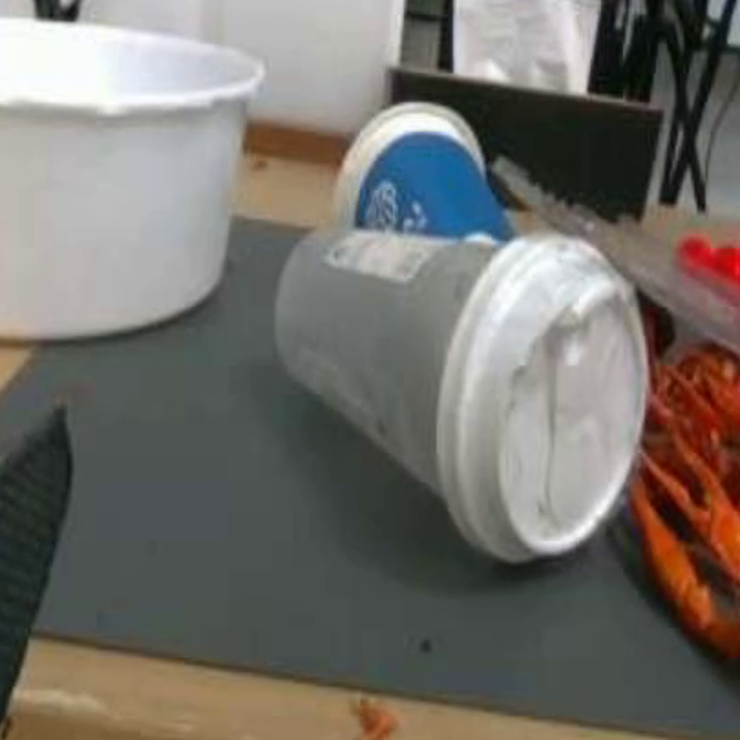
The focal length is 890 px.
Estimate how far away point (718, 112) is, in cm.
277.0
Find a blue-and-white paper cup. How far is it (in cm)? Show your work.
Location: (413, 183)
Edge pixels: (342, 161), (489, 175)
Apparent span = √((489 − 342)² + (175 − 161)²) = 148 px
Actual span ≈ 8.0 cm
Depth = focal length × actual span / apparent span = 890 × 8.0 / 148 = 48.1 cm
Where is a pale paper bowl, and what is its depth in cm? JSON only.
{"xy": [30, 165], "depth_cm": 38.2}
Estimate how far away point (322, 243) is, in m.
0.387
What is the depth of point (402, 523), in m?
0.331
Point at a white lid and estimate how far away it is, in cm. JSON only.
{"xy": [470, 377], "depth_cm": 27.9}
